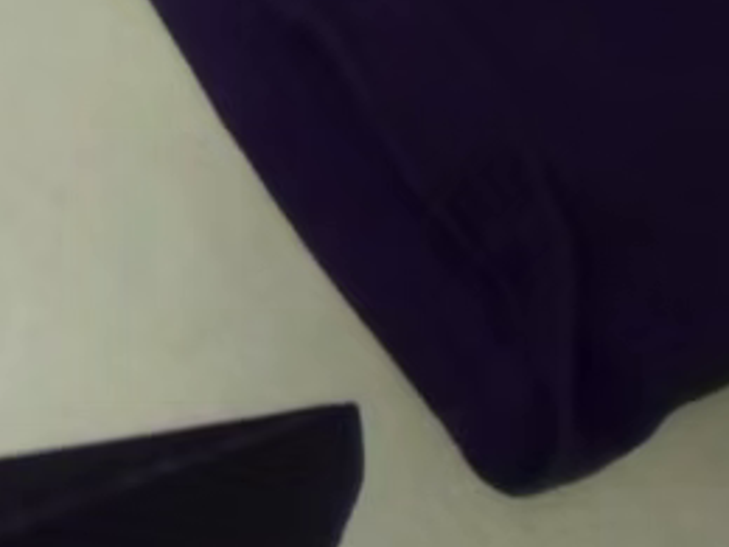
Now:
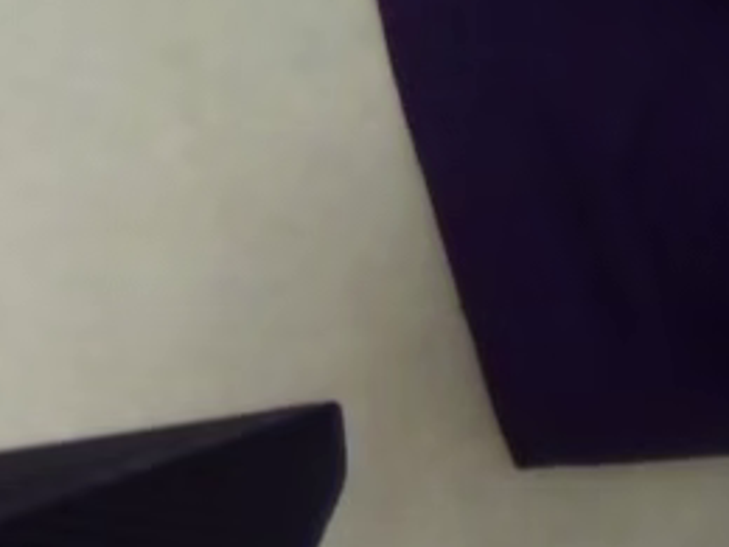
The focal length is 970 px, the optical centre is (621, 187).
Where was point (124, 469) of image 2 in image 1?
on the gripper
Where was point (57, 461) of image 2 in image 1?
on the gripper
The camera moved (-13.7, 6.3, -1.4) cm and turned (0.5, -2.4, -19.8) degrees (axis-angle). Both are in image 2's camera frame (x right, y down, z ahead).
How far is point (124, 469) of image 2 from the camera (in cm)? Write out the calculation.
In image 1: it moves with the camera, so can't triangulate
Estimated depth ≈ 6.3 cm
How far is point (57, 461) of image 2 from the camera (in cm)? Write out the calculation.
In image 1: it moves with the camera, so can't triangulate
Estimated depth ≈ 6.3 cm
